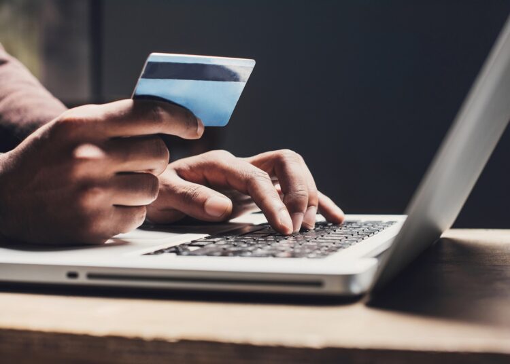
What's the distance from my viewpoint to the credit card?
[1] 655 mm
[2] 1254 mm
Answer: 1
Estimate, in the real 3D scene, the distance from the laptop keyboard located at (279, 242) to pixel (158, 119).
[1] 244 mm
[2] 425 mm
[3] 139 mm
Answer: 3
From this vantage point, how far off is the laptop keyboard?
[1] 1965 mm
[2] 1169 mm
[3] 695 mm
[4] 413 mm
Answer: 3
